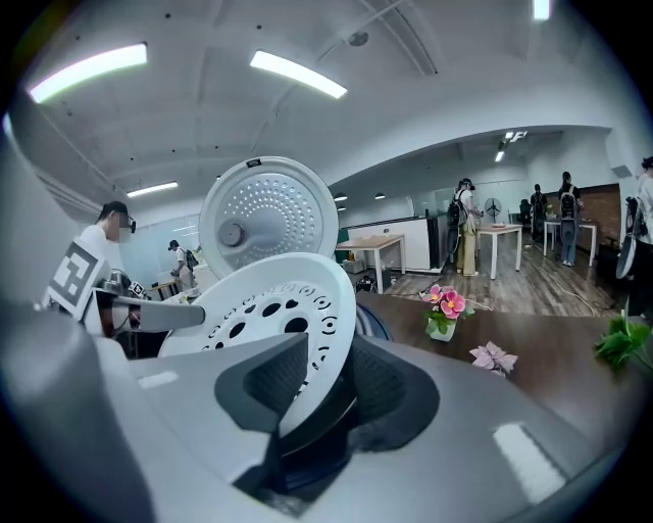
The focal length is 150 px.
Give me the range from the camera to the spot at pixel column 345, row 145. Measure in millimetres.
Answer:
About 2887 mm
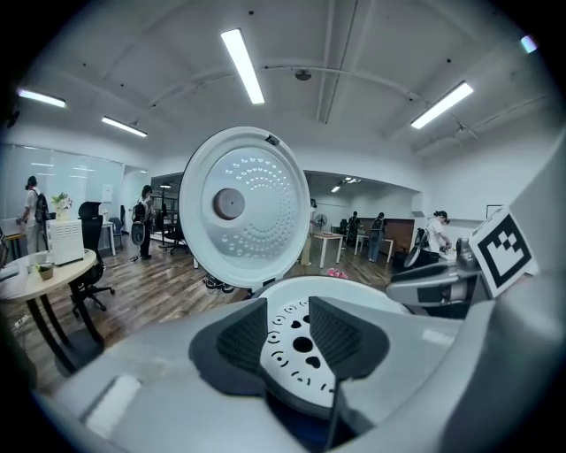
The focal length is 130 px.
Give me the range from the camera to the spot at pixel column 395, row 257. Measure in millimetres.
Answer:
About 3015 mm
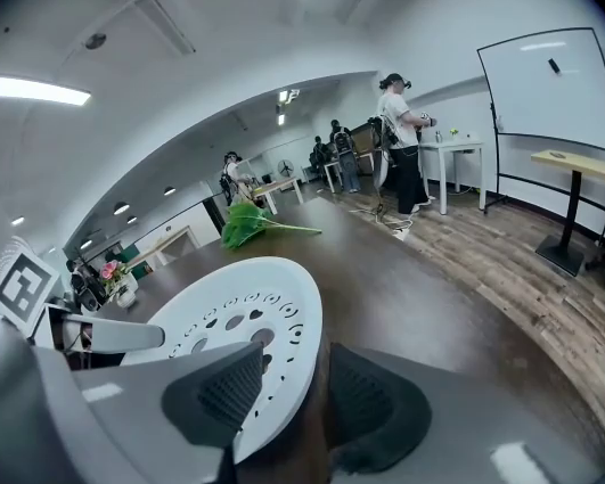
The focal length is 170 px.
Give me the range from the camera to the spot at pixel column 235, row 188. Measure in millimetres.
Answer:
About 2572 mm
